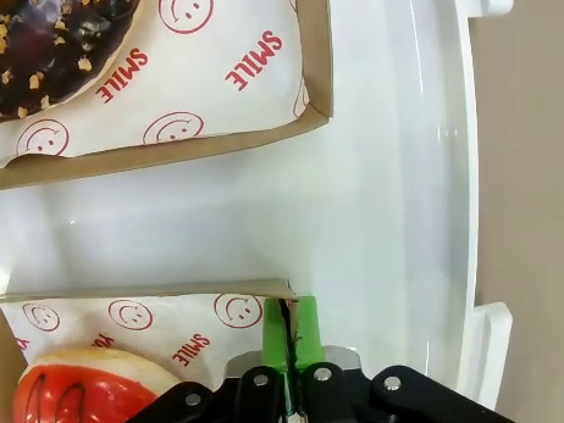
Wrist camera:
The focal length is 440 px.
Between the red donut at (83, 412) and the chocolate donut at (15, 1), the one that comes first in depth is the chocolate donut.
The image puts the surface at (396, 395) at a depth of ten centimetres.
Measured point to point, the carton at (108, 296) and the red donut at (83, 412) are four centimetres apart.
The surface at (138, 49) has a depth from the camera of thirteen centimetres.
